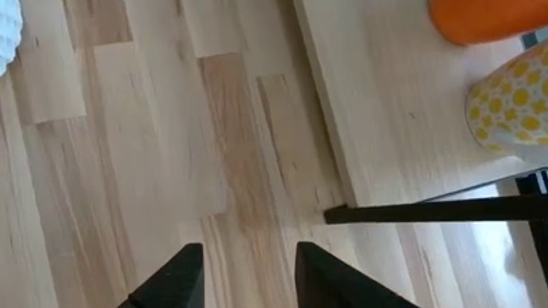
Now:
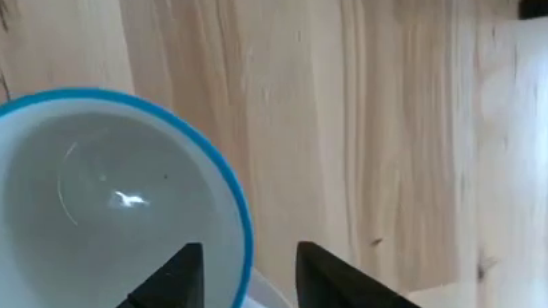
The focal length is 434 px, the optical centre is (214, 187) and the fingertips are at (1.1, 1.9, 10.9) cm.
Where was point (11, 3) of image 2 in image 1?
out of view
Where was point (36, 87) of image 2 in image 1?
out of view
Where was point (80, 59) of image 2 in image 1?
[17, 289]
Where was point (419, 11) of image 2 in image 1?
[257, 225]
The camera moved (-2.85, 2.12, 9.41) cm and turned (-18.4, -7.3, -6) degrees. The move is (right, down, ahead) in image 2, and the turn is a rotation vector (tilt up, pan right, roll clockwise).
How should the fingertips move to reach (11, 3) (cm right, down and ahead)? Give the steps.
In image 1: out of view, so can't triangulate
Depth by eye ≈ 19.1 cm
Right of the camera = (x - centre x) × depth / focal length = (11 - 214) × 19.1 / 434 = -8.9 cm
Down from the camera = (y - centre y) × depth / focal length = (3 - 187) × 19.1 / 434 = -8.1 cm
Offset = (right, down, depth) - fingertips = (-8.9, -8.1, 19.1) - (1.1, 1.9, 10.9) = (-10.0, -10.0, 8.2) cm
Would the fingertips close on that exact spot? no
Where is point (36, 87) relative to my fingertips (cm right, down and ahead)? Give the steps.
In image 1: out of view, so can't triangulate
Depth by eye ≈ 19.9 cm
Right of the camera = (x - centre x) × depth / focal length = (36 - 214) × 19.9 / 434 = -8.2 cm
Down from the camera = (y - centre y) × depth / focal length = (87 - 187) × 19.9 / 434 = -4.6 cm
Offset = (right, down, depth) - fingertips = (-8.2, -4.6, 19.9) - (1.1, 1.9, 10.9) = (-9.3, -6.5, 9.0) cm
Would the fingertips close on that exact spot? no
